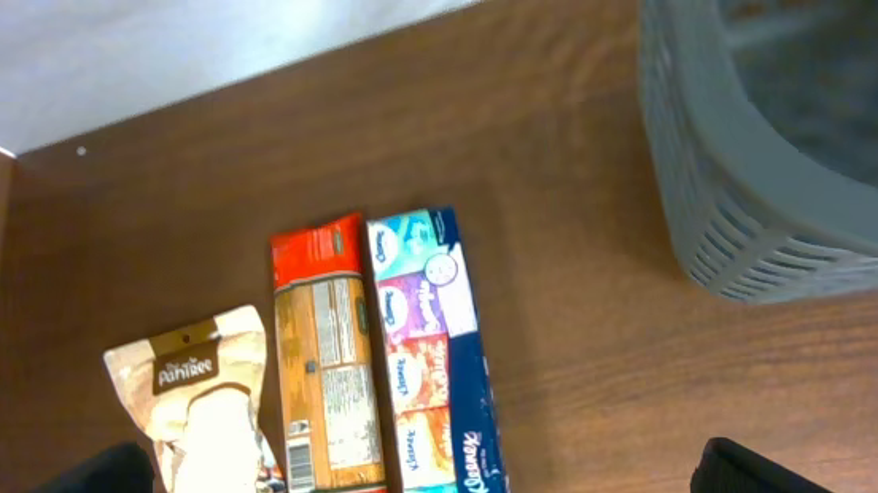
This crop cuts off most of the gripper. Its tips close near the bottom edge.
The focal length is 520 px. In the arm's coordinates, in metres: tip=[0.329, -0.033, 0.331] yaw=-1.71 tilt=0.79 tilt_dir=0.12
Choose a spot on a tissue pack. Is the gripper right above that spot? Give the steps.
Tissue pack: pixel (441, 382)
Spot straight below the gripper: (550, 454)
Offset right in the picture ≈ -0.075 m
Offset up in the picture ≈ 0.052 m
Picture right, in the arm's axes = (cos(yaw), sin(yaw)) = (cos(-1.71), sin(-1.71)) = (-0.139, -0.990)
Picture up, in the arm's axes = (-sin(yaw), cos(yaw)) = (0.990, -0.139)
Move = offset right × picture right + offset up × picture up = -0.075 × (-0.139, -0.990) + 0.052 × (0.990, -0.139) = (0.062, 0.067) m
Target = tip + move = (0.329, -0.033) + (0.062, 0.067) = (0.391, 0.034) m
Length of the move = √(0.062² + 0.067²) = 0.091 m
Lined up (within 0.02 m)? 0.091 ≥ 0.02, so no
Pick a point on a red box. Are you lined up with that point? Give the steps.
Red box: pixel (328, 396)
Spot straight below the gripper: (550, 454)
Offset right in the picture ≈ -0.180 m
Offset up in the picture ≈ 0.045 m
Picture right, in the arm's axes = (cos(yaw), sin(yaw)) = (cos(-1.71), sin(-1.71)) = (-0.139, -0.990)
Picture up, in the arm's axes = (-sin(yaw), cos(yaw)) = (0.990, -0.139)
Move = offset right × picture right + offset up × picture up = -0.180 × (-0.139, -0.990) + 0.045 × (0.990, -0.139) = (0.070, 0.172) m
Target = tip + move = (0.329, -0.033) + (0.070, 0.172) = (0.399, 0.139) m
Length of the move = √(0.070² + 0.172²) = 0.186 m
Lined up (within 0.02 m)? 0.186 ≥ 0.02, so no
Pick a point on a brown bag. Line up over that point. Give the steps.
Brown bag: pixel (194, 422)
Spot straight below the gripper: (550, 454)
Offset right in the picture ≈ -0.313 m
Offset up in the picture ≈ 0.024 m
Picture right, in the arm's axes = (cos(yaw), sin(yaw)) = (cos(-1.71), sin(-1.71)) = (-0.139, -0.990)
Picture up, in the arm's axes = (-sin(yaw), cos(yaw)) = (0.990, -0.139)
Move = offset right × picture right + offset up × picture up = -0.313 × (-0.139, -0.990) + 0.024 × (0.990, -0.139) = (0.067, 0.307) m
Target = tip + move = (0.329, -0.033) + (0.067, 0.307) = (0.396, 0.274) m
Length of the move = √(0.067² + 0.307²) = 0.314 m
Lined up to begin with (within 0.02 m)? 0.314 ≥ 0.02, so no
